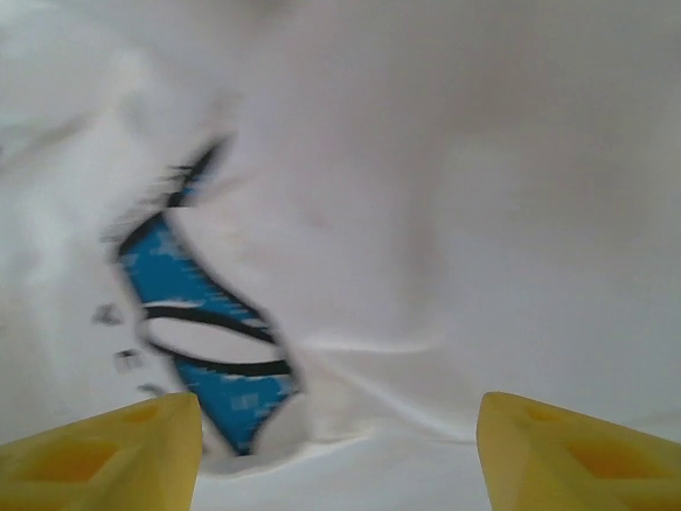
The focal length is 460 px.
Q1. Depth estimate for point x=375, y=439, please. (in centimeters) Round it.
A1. About 21 centimeters from the camera.

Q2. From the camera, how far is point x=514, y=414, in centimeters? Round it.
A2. I'd say 8 centimeters.

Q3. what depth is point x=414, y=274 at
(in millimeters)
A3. It's roughly 178 millimeters from the lens.

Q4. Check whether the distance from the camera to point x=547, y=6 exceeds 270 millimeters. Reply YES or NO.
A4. NO

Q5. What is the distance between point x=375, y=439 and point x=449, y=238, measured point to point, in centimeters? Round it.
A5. About 10 centimeters, straight-line.

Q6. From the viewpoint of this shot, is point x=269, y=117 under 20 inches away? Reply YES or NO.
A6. YES

